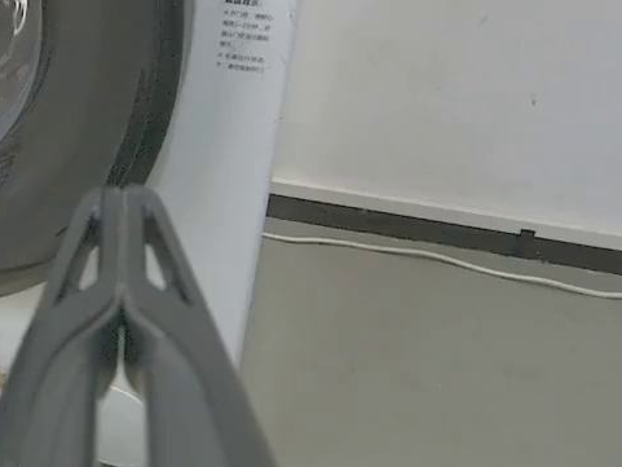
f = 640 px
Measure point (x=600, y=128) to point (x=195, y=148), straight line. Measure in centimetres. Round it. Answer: 74 centimetres
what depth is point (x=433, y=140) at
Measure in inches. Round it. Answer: 40 inches
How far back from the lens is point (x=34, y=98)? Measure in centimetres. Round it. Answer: 37 centimetres
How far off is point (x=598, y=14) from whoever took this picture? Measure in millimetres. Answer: 916 millimetres
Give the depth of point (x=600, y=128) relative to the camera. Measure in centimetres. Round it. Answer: 100 centimetres
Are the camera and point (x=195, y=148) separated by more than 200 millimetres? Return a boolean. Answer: True
